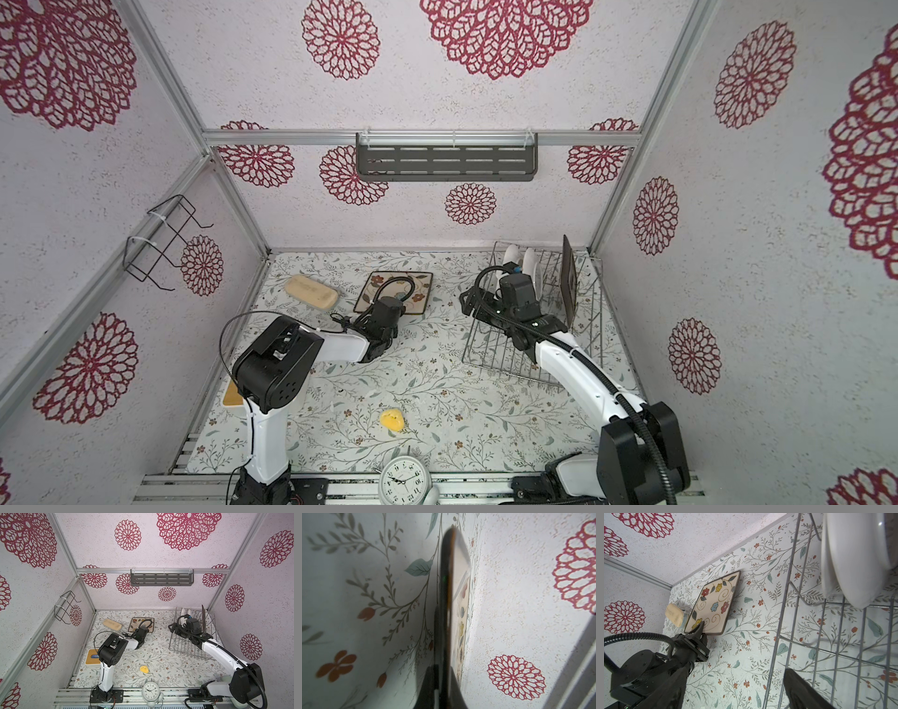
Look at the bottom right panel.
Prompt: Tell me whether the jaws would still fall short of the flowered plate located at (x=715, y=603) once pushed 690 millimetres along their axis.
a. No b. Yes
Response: a. No

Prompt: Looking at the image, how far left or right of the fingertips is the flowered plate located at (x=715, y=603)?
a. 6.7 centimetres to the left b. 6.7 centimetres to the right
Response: a. 6.7 centimetres to the left

